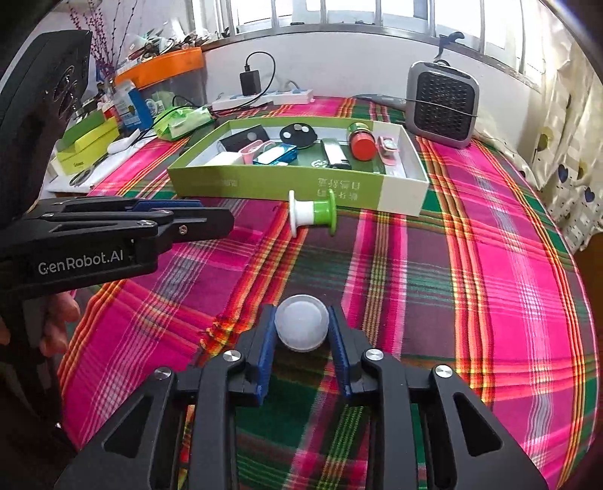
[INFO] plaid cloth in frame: yes
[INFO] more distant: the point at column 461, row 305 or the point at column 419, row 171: point at column 419, row 171
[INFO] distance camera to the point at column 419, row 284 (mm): 135
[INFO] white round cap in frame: yes
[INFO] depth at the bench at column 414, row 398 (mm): not found
